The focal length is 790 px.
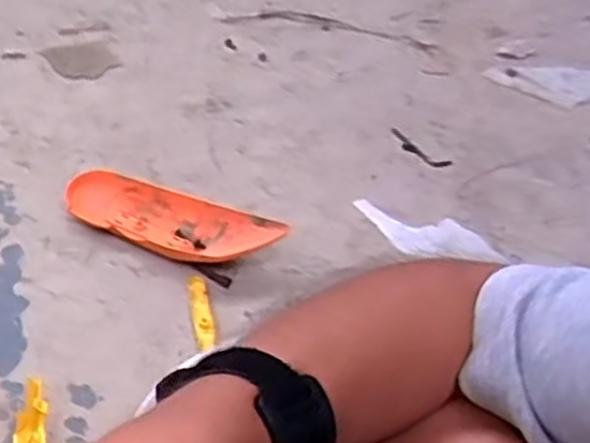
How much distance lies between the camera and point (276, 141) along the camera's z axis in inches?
55.64

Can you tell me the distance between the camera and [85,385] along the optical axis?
90.3cm

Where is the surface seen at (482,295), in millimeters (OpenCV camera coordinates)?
(80, 34, 375)

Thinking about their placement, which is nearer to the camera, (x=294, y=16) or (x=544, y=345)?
(x=544, y=345)

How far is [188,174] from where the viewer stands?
4.266ft

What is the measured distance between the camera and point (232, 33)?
69.84 inches

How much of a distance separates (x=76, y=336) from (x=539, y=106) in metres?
1.102

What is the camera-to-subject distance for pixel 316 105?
155.3 cm

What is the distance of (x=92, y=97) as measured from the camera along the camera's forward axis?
56.95 inches

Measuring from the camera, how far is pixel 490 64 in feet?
6.045

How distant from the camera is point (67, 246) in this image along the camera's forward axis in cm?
108.9

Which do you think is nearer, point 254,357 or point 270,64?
point 254,357

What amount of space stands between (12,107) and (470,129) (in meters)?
0.842

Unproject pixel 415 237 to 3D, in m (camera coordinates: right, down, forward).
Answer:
(0.173, 0.026, 1.263)

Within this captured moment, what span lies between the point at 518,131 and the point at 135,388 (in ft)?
3.185

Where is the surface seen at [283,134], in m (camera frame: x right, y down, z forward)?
(-0.027, -0.152, 1.431)

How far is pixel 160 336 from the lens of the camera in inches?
38.89

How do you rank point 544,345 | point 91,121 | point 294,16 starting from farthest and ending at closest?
point 294,16 > point 91,121 > point 544,345

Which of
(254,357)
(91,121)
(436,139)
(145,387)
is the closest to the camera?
(254,357)

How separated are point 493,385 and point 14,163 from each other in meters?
1.045

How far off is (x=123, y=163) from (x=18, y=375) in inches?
19.67

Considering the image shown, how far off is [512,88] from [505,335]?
4.854 ft

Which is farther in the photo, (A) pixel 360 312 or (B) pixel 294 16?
(B) pixel 294 16
